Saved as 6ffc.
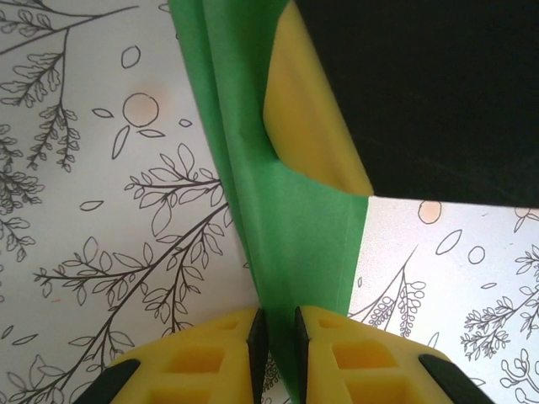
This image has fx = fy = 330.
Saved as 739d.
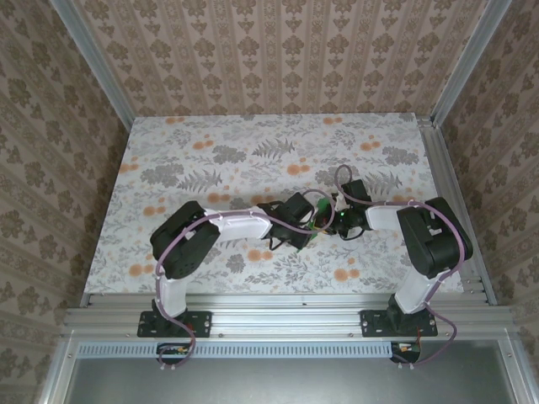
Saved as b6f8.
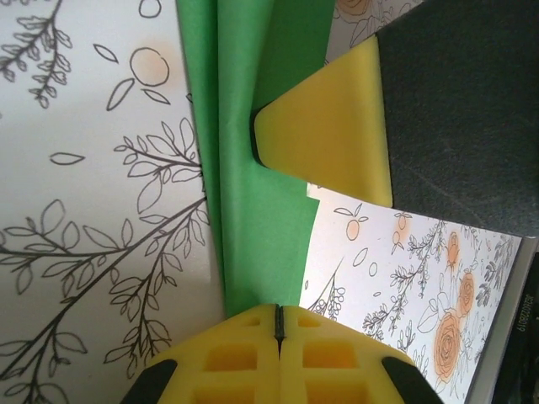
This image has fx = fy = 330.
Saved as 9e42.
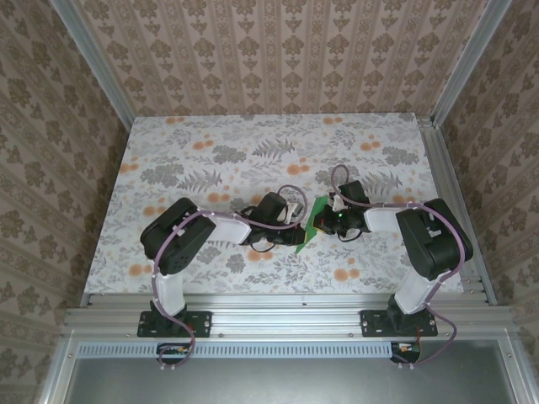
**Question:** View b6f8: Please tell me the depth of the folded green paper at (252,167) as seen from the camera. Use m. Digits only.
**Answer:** 0.093

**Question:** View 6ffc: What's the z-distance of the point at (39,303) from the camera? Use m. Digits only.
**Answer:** 0.083

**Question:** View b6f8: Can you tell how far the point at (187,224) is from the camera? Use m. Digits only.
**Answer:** 0.081

